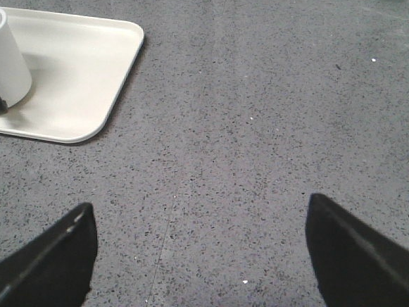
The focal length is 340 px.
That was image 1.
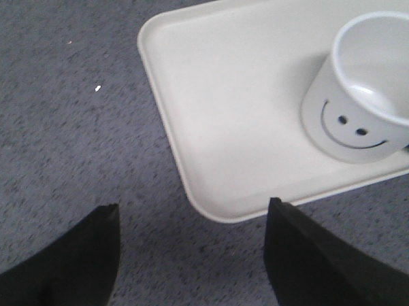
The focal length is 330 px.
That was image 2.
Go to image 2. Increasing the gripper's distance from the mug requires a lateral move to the left.
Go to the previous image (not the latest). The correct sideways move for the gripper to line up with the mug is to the left.
